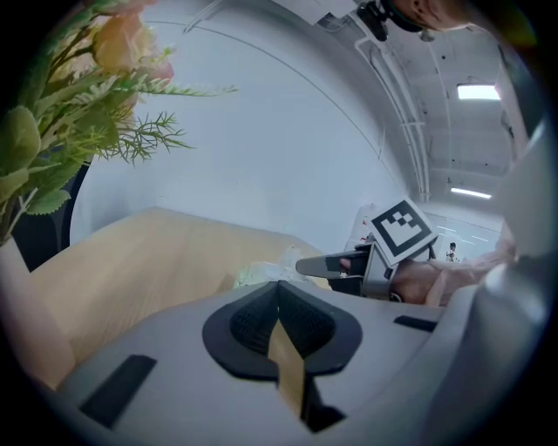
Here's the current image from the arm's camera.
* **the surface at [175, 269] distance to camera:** 21.7 cm
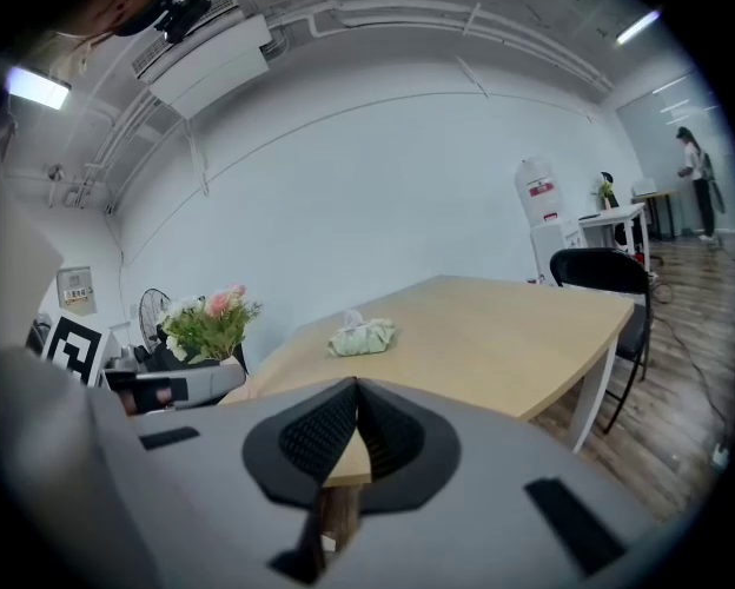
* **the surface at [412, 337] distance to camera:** 43.0 cm
